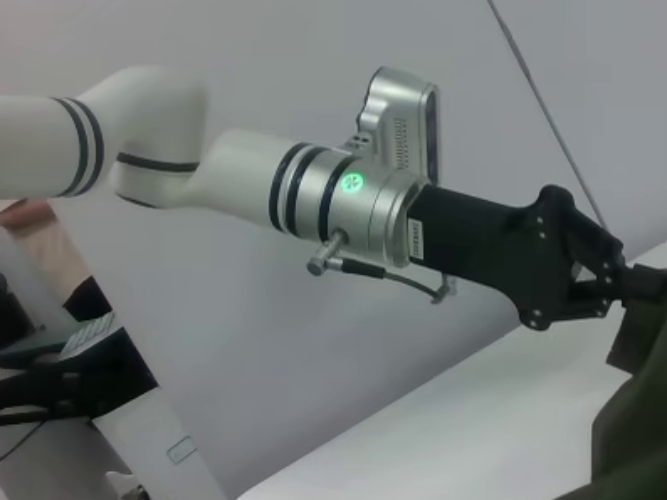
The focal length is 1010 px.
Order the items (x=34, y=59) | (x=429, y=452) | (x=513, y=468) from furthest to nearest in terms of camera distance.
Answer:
1. (x=34, y=59)
2. (x=429, y=452)
3. (x=513, y=468)

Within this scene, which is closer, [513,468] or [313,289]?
[513,468]

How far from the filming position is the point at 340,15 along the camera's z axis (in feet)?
2.797

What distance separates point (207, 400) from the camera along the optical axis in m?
0.878

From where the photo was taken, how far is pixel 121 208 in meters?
0.852

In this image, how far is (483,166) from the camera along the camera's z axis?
88.2cm

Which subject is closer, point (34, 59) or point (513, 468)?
point (513, 468)

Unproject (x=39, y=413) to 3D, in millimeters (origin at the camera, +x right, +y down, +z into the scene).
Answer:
(-513, 286, 1798)

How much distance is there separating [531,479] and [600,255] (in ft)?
0.454

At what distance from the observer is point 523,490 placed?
1.921 feet

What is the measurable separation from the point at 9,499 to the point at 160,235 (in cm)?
264.9

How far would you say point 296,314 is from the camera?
877mm

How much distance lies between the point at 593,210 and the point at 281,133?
28.5 cm

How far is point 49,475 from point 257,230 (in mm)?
2845

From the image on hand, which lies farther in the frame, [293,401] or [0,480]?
[0,480]

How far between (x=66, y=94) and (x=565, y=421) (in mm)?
474

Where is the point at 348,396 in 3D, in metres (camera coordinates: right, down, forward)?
(0.013, 0.129, 0.888)

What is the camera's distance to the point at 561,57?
0.880 metres

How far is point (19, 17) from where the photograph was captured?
825mm

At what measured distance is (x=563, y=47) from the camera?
2.885 feet

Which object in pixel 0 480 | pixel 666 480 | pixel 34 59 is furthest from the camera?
pixel 0 480

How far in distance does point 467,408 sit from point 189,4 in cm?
39.6

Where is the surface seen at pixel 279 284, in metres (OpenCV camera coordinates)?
(-0.046, 0.030, 0.872)
